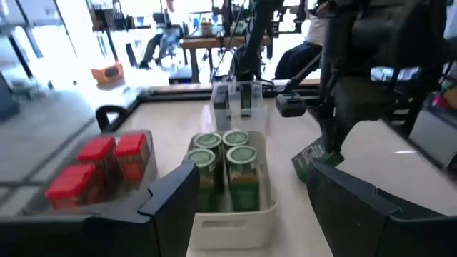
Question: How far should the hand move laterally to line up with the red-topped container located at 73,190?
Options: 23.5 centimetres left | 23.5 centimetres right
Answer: 23.5 centimetres left

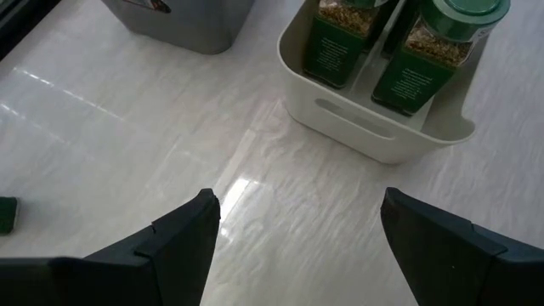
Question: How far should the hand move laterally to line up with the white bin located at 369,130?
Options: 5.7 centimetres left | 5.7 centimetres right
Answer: 5.7 centimetres right

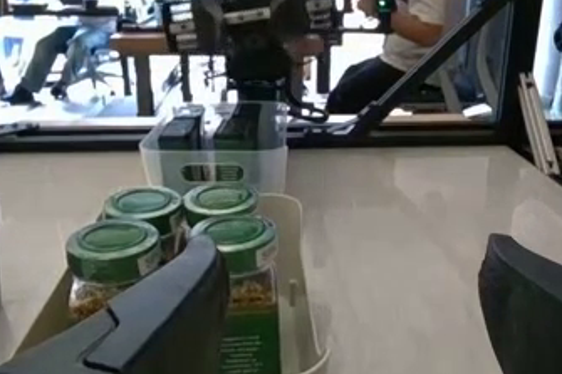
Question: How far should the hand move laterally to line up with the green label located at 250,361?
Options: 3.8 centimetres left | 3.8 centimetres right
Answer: 3.8 centimetres left

